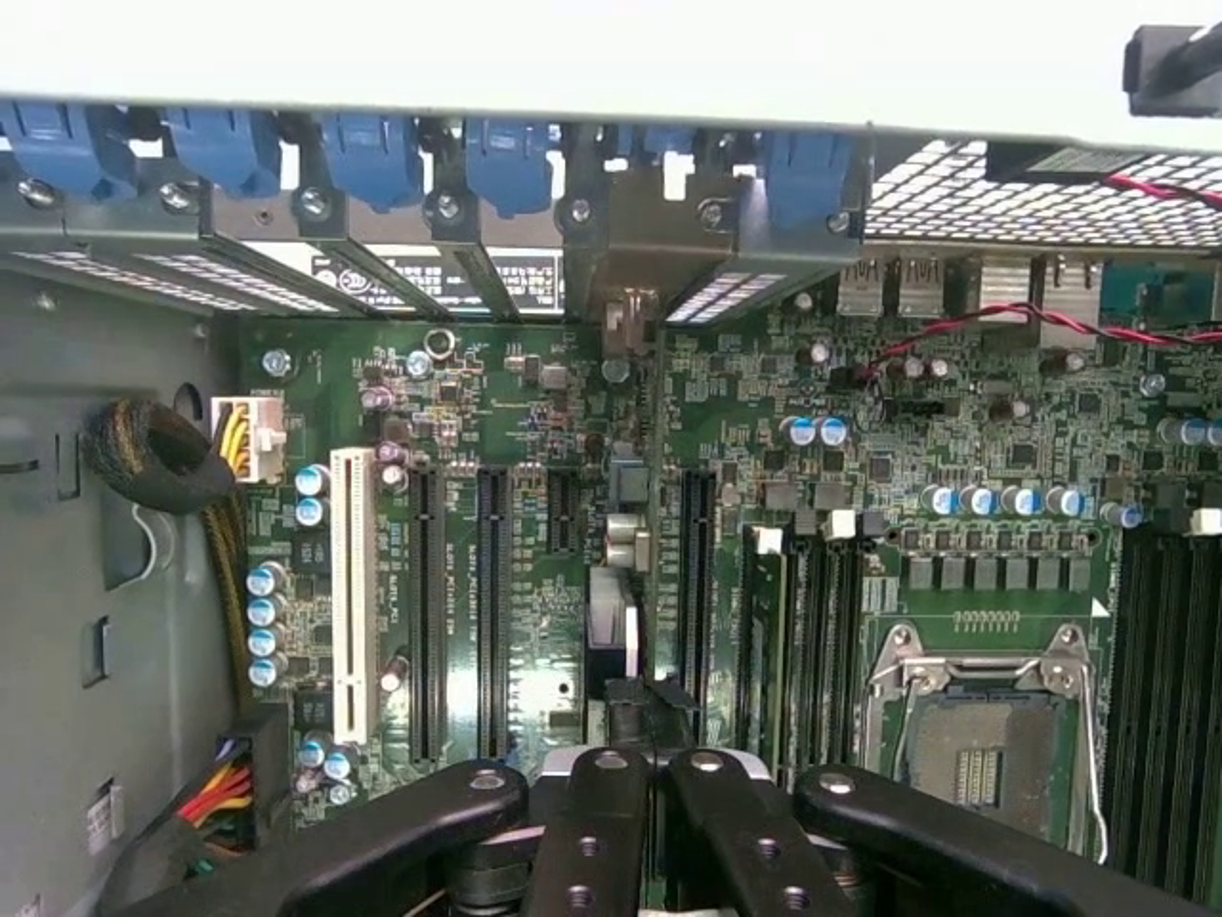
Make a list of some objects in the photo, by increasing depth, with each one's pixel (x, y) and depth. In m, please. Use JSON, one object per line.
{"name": "blue plastic clip", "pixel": [84, 151], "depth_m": 0.100}
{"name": "blue plastic clip", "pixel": [239, 151], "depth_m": 0.101}
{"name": "blue plastic clip", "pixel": [371, 157], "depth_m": 0.101}
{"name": "blue plastic clip", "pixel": [506, 165], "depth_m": 0.103}
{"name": "blue plastic clip", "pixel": [804, 174], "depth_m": 0.106}
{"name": "black cable bundle", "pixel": [146, 451], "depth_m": 0.162}
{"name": "white power connector", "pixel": [262, 446], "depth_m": 0.204}
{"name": "white expansion slot", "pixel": [352, 469], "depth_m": 0.213}
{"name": "blue capacitor", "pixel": [310, 480], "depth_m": 0.218}
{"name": "blue capacitor", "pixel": [268, 577], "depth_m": 0.219}
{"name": "blue capacitor", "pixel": [260, 612], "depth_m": 0.220}
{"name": "blue capacitor", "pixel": [831, 432], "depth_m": 0.224}
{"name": "blue capacitor", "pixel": [314, 747], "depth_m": 0.224}
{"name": "black memory slot", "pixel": [562, 486], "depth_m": 0.227}
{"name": "black memory slot", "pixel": [426, 618], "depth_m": 0.228}
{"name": "black memory slot", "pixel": [697, 509], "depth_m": 0.229}
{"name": "black memory slot", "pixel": [493, 570], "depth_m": 0.229}
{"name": "black memory slot", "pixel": [829, 575], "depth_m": 0.232}
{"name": "green motherboard", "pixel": [907, 566], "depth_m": 0.234}
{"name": "black memory slot", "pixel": [1163, 763], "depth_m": 0.246}

